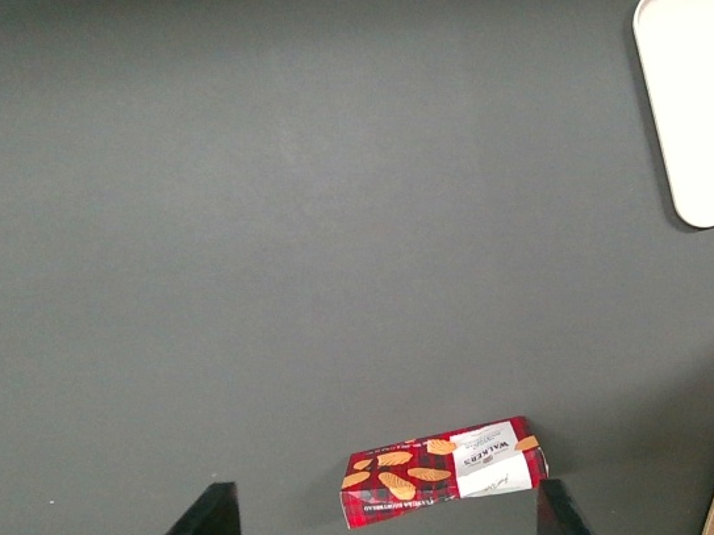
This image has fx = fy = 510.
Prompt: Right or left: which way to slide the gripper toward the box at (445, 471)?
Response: Right.

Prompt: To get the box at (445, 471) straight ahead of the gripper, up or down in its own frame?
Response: Down.

